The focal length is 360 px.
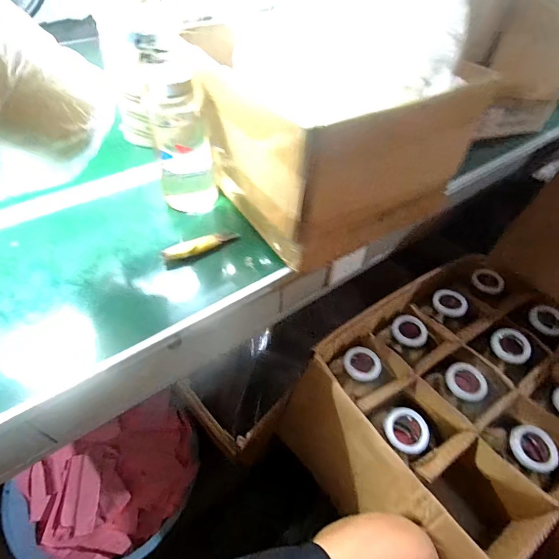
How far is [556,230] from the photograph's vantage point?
0.659m

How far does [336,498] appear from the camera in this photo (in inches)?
22.90

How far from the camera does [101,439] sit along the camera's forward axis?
0.747 meters

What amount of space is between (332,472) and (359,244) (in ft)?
1.243

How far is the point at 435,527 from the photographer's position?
43.7 cm

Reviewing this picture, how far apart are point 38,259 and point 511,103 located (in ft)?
2.739

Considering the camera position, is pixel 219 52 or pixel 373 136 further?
pixel 219 52

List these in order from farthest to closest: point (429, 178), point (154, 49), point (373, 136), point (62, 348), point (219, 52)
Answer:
point (154, 49) > point (219, 52) > point (429, 178) > point (62, 348) > point (373, 136)

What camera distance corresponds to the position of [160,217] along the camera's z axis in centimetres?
58.1

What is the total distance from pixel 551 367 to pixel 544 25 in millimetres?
604

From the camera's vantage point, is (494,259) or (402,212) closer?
(402,212)

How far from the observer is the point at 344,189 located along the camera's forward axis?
0.414m

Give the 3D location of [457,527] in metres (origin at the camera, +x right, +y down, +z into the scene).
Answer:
(0.211, 0.295, 0.423)

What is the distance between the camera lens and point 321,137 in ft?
1.132

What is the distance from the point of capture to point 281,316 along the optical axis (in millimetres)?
650

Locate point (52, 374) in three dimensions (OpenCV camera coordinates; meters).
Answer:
(-0.259, 0.108, 0.406)

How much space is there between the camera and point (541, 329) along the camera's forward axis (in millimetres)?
640

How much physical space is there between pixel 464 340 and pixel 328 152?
427 mm

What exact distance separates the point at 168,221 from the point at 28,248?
0.650 ft

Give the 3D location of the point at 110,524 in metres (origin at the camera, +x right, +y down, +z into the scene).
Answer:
(-0.319, 0.463, 0.674)

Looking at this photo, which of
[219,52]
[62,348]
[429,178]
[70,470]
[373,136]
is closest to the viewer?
[373,136]

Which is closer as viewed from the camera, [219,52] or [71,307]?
[71,307]

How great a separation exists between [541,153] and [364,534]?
99.6 centimetres
